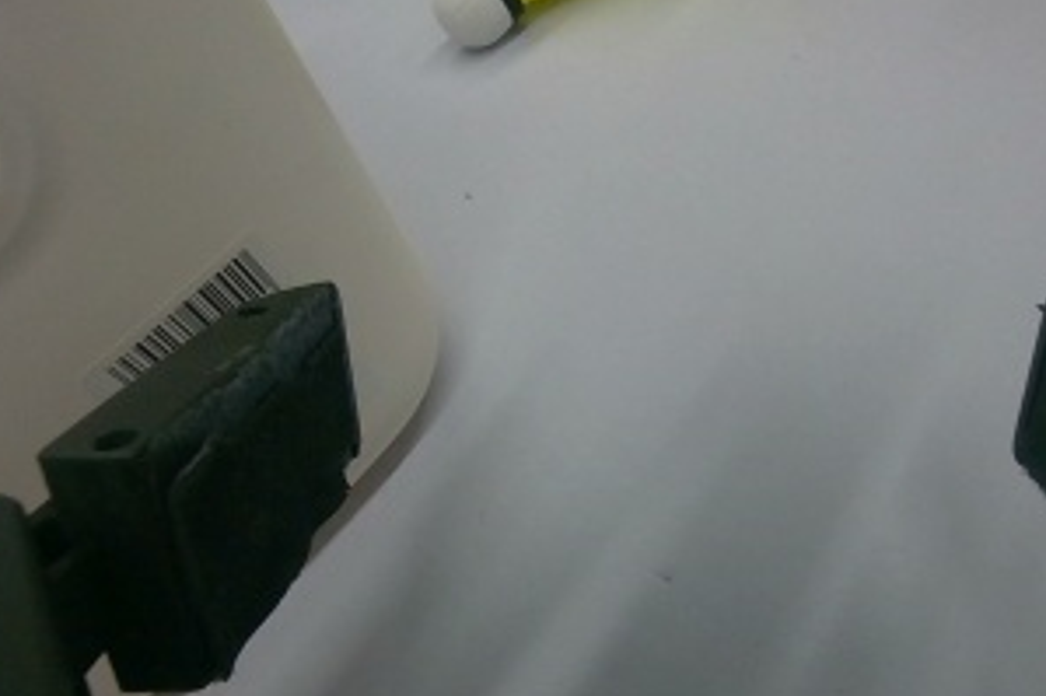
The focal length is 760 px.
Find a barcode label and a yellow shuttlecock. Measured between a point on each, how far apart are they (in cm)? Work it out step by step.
Barcode label: pixel (239, 285), depth ≈ 11.3 cm
Yellow shuttlecock: pixel (488, 8), depth ≈ 24.8 cm
Difference in the image plane ≈ 10.4 cm
Depth difference = 24.8 - 11.3 = 13.5 cm
Distance = √(difference in the image plane² + depth difference²) = √(10.4² + 13.5²) = 17.0 cm
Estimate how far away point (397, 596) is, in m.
0.140
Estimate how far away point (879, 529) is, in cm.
12.6
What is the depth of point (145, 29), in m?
0.097
